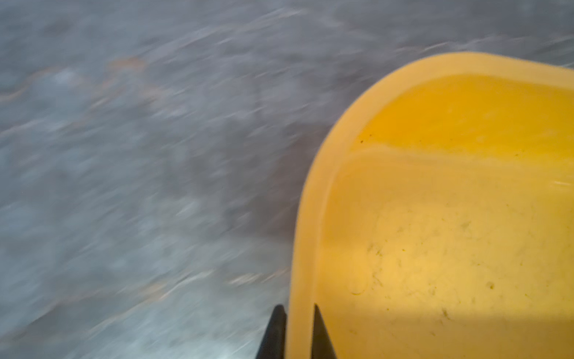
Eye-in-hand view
> Using depth, how far is point (x=324, y=107) from point (x=420, y=355)? Round it.
13 cm
> How far apart are point (x=85, y=230) and point (x=233, y=81) in real space, point to point? Round it.
9 cm
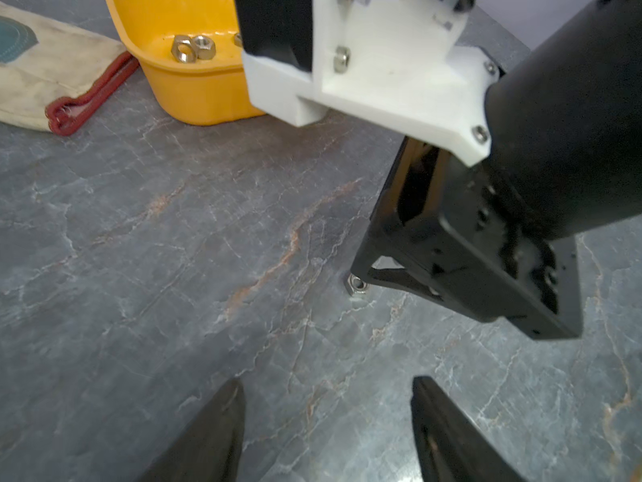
> Using depth, how far is point (x=263, y=315) from point (x=181, y=380)? Round it.
6 cm
> How far apart are point (x=405, y=348) and point (x=348, y=237) in real space, point to point? Round it.
10 cm
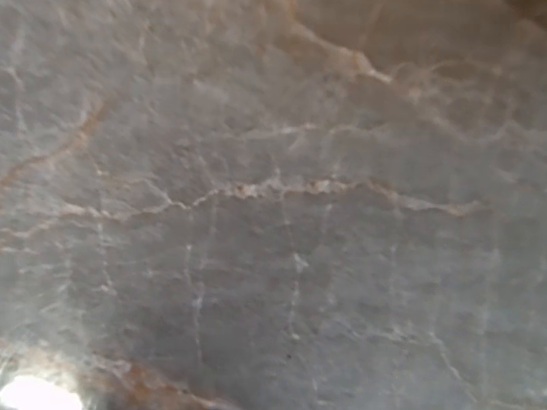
> Using depth, how far is point (x=196, y=9) from point (x=440, y=126)? Round it.
6 cm
> How far apart are point (x=81, y=148) and point (x=392, y=175) in real space, point to point? Round it.
7 cm
